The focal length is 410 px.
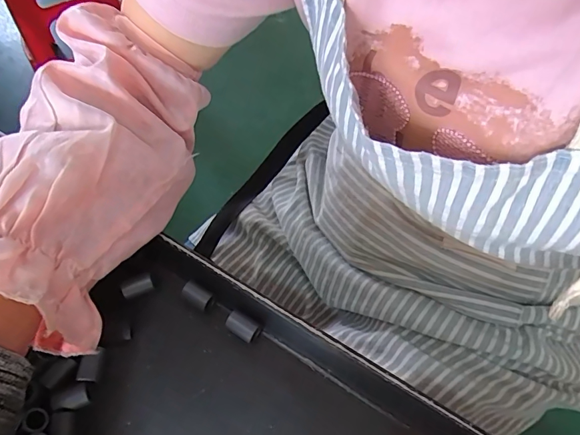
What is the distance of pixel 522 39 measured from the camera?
172 millimetres

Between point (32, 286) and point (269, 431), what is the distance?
14.8cm

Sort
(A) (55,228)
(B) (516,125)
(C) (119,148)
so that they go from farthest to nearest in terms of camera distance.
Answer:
(C) (119,148) > (A) (55,228) > (B) (516,125)

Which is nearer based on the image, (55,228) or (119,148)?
(55,228)

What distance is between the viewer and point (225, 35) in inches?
10.70

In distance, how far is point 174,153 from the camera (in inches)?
10.94

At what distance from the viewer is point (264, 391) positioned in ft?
0.801

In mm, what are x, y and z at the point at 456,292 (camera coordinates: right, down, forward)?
(143, 65, 364)

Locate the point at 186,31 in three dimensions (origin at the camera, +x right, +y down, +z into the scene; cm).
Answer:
(-6.6, -11.9, 26.2)

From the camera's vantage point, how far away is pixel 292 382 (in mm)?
248

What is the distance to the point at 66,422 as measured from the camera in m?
0.224

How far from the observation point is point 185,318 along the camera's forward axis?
0.265 meters

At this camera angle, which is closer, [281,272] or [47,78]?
[47,78]

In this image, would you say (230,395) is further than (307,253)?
No

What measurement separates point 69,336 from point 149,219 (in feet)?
0.266

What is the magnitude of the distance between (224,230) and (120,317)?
217mm

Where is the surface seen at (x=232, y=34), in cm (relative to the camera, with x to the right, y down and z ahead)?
(-3.8, -12.2, 27.4)

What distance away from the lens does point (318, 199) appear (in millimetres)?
435

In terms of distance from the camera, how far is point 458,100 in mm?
192

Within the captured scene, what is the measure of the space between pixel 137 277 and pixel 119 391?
2.70 inches

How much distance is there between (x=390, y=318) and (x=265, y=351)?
0.496 ft

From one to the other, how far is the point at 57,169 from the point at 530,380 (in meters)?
0.376

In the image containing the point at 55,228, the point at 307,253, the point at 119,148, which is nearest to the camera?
the point at 55,228
